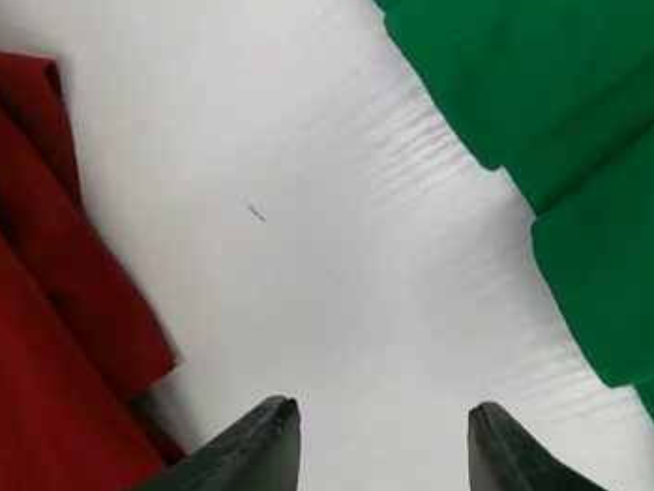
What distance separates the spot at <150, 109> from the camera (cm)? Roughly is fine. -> approx. 24 cm
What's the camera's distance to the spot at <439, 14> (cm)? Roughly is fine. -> approx. 17 cm
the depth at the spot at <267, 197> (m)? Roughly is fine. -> approx. 0.23 m
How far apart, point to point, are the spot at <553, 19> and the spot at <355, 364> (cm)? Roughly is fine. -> approx. 12 cm
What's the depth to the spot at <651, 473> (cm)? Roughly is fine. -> approx. 20 cm
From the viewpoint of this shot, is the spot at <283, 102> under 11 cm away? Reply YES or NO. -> NO
